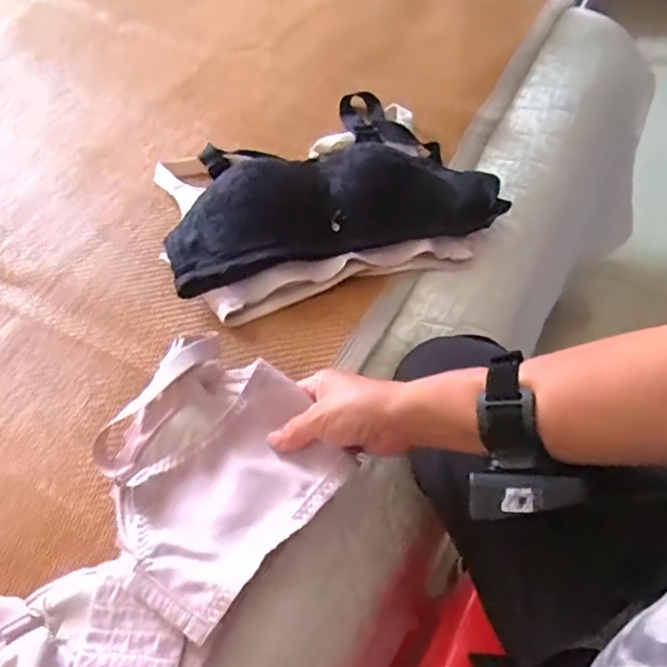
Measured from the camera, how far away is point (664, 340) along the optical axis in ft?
1.09

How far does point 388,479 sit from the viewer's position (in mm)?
532

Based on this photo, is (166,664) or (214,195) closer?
(166,664)

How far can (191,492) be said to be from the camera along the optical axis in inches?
17.56

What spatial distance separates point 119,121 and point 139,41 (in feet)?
0.73

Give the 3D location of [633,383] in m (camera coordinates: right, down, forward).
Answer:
(0.168, 0.028, 0.333)

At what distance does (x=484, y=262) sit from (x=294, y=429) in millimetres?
326

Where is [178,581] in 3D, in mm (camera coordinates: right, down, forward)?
(-102, 163, 393)

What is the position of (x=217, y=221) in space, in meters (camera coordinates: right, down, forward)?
(-0.113, -0.109, 0.581)

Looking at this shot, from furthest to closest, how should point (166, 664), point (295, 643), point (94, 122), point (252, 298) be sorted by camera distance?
point (94, 122) > point (252, 298) > point (295, 643) > point (166, 664)

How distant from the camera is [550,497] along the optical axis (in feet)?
1.21

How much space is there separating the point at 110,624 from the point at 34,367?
25.2 centimetres

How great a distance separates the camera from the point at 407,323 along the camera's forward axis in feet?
1.93

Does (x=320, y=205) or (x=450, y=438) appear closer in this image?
(x=450, y=438)

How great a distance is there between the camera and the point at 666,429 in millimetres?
337

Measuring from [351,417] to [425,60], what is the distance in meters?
0.66

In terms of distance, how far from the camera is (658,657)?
18.7 cm

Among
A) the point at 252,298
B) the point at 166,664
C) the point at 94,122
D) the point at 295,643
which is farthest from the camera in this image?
the point at 94,122

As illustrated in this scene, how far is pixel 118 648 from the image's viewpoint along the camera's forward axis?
15.20 inches

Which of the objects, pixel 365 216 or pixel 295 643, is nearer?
pixel 295 643

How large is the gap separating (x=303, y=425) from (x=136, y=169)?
1.416 ft

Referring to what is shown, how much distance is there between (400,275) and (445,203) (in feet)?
0.32

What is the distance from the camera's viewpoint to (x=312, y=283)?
0.58 metres
